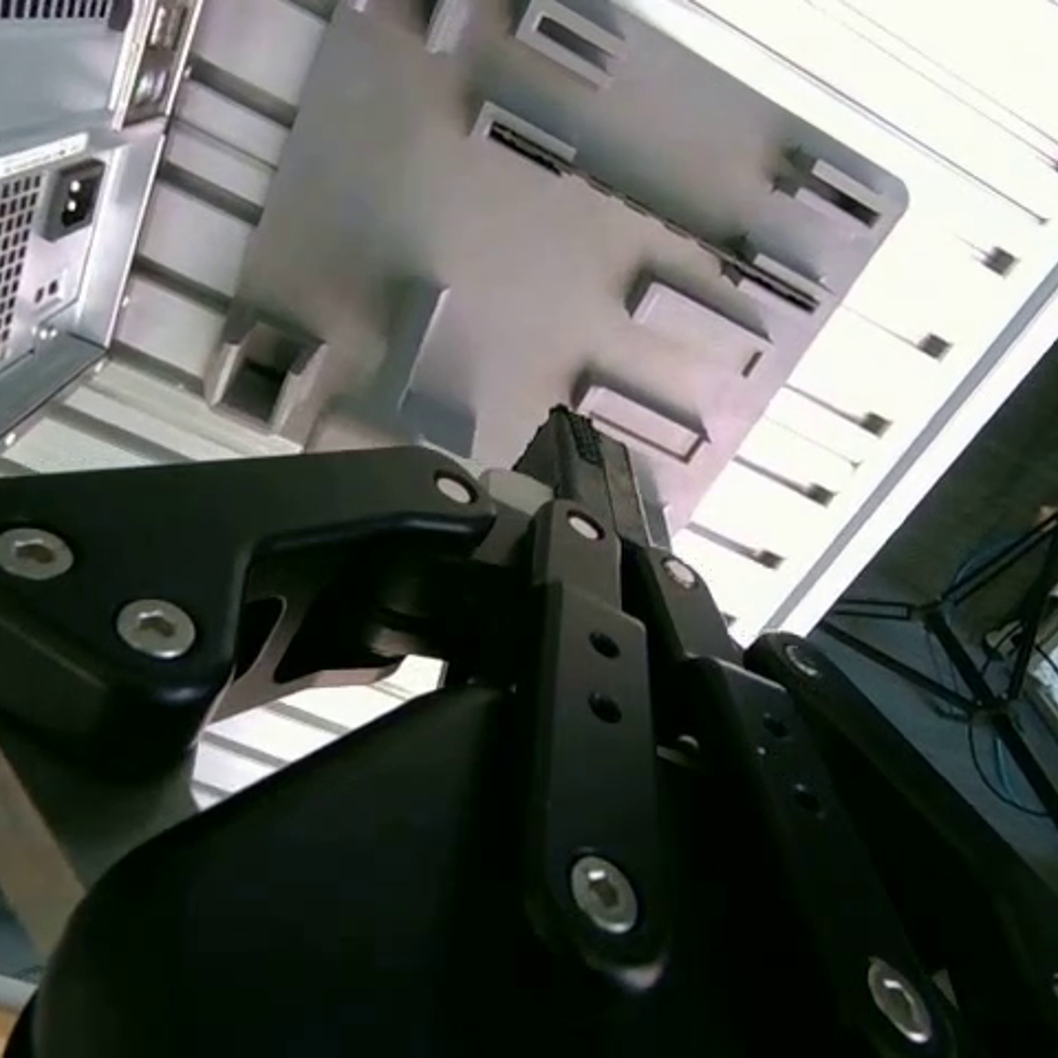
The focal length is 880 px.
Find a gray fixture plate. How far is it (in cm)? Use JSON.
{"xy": [395, 199], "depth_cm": 33.1}
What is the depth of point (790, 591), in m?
0.428
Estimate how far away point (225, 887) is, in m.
0.061
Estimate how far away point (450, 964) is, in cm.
6.3
